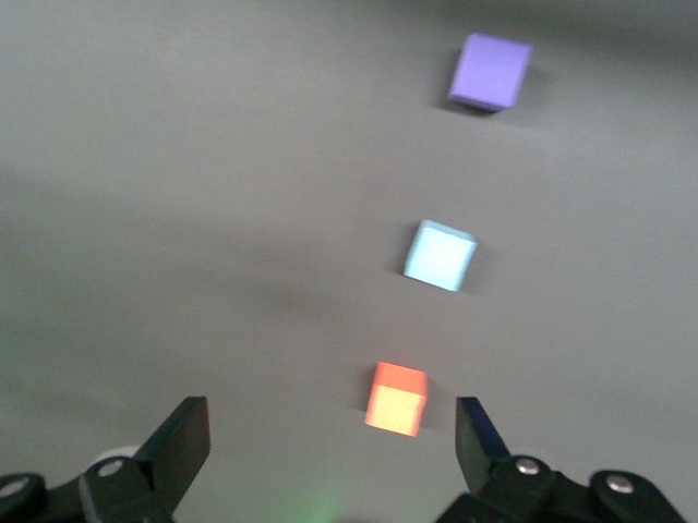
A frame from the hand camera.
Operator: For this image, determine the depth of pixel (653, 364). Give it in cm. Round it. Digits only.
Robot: 54
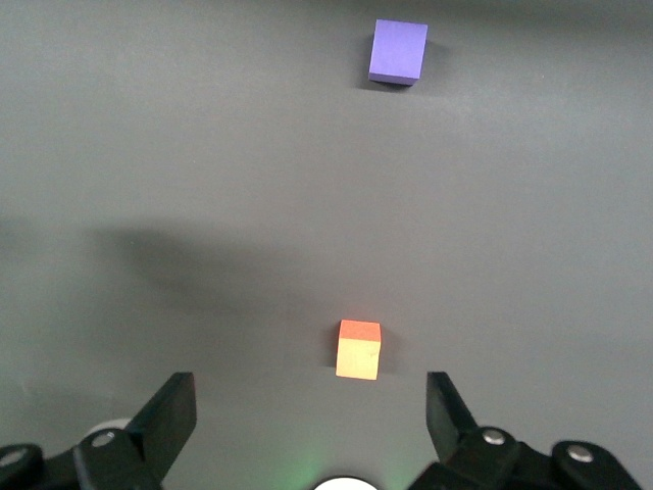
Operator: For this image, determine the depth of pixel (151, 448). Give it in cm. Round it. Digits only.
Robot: 12
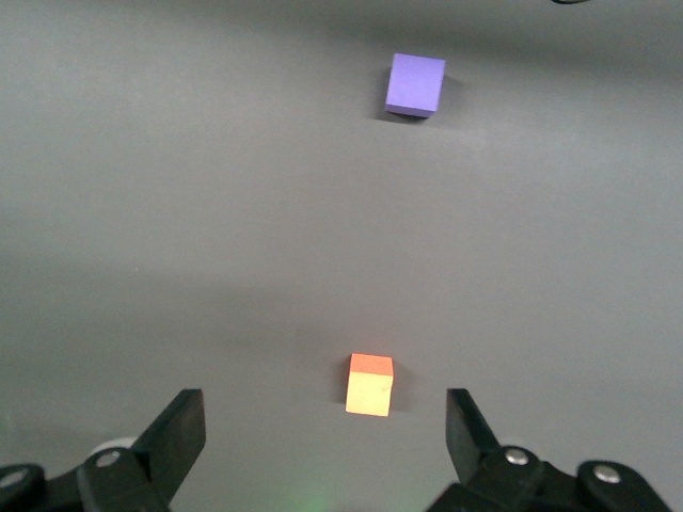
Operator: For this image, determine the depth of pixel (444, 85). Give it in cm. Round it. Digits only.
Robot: 55
